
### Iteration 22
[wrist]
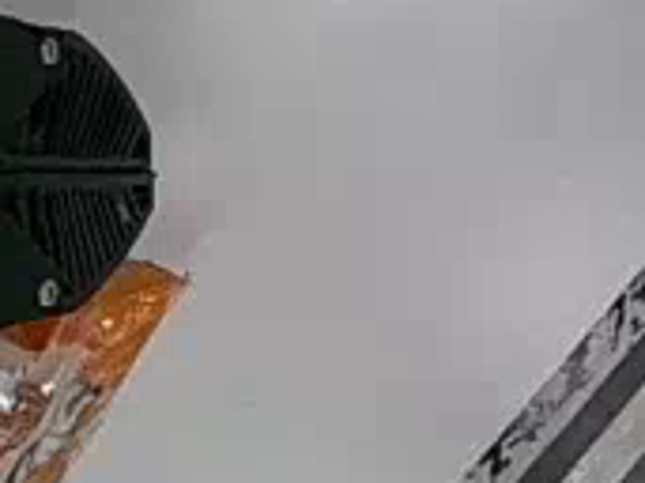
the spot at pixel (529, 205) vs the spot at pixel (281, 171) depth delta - 10 centimetres
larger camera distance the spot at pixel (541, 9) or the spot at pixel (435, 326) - The spot at pixel (435, 326)
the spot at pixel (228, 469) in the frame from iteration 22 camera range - 34 centimetres

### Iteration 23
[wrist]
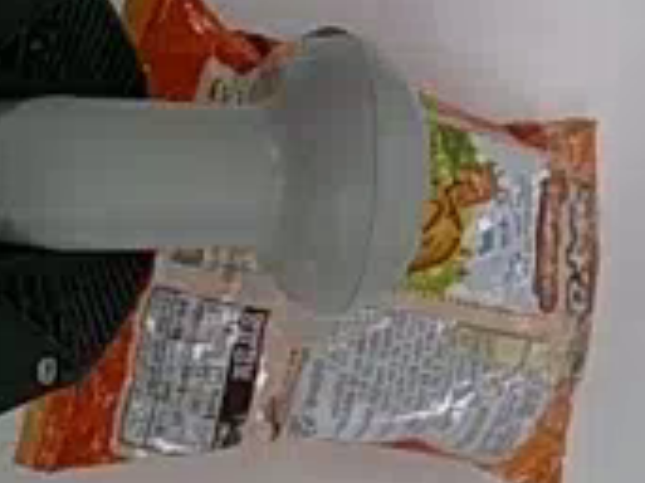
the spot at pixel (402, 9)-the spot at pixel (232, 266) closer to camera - The spot at pixel (232, 266)
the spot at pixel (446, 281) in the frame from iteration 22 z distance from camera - 37 centimetres

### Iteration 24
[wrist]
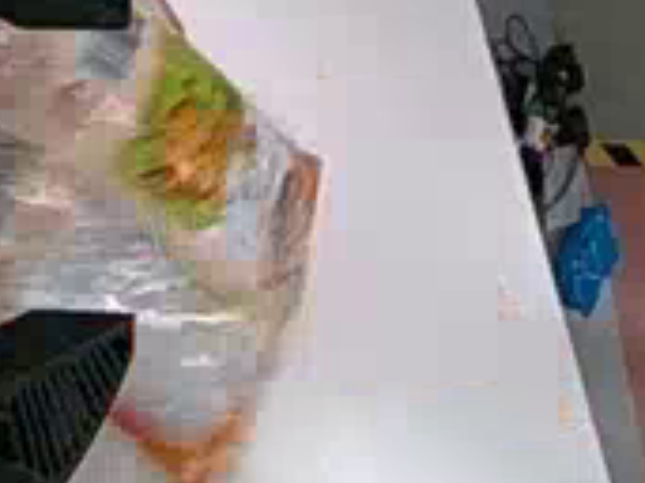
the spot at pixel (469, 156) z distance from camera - 57 centimetres
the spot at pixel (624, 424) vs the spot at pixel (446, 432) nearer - The spot at pixel (446, 432)

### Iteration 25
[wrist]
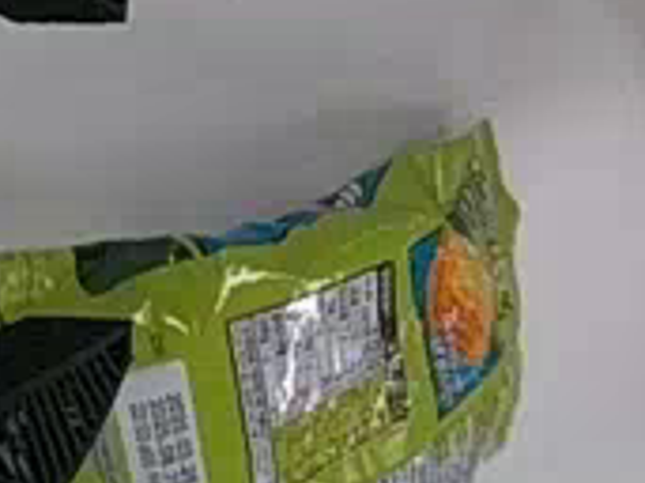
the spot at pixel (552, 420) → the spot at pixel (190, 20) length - 28 centimetres

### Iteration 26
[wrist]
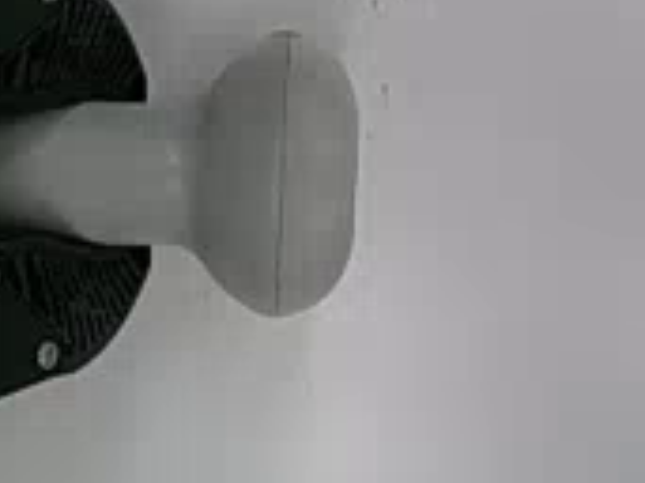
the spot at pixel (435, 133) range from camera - 30 centimetres
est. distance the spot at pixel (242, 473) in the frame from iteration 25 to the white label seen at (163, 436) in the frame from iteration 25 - 3 centimetres
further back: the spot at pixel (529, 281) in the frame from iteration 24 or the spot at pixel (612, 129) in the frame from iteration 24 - The spot at pixel (612, 129) in the frame from iteration 24
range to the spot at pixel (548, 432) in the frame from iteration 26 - 36 centimetres
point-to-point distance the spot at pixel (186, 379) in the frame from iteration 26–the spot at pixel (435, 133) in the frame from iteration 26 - 12 centimetres
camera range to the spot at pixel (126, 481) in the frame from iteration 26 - 26 centimetres
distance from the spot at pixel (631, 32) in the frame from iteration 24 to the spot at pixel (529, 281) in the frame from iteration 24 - 173 centimetres
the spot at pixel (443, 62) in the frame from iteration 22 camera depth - 30 centimetres
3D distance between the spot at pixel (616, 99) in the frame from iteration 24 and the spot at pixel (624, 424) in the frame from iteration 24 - 133 centimetres
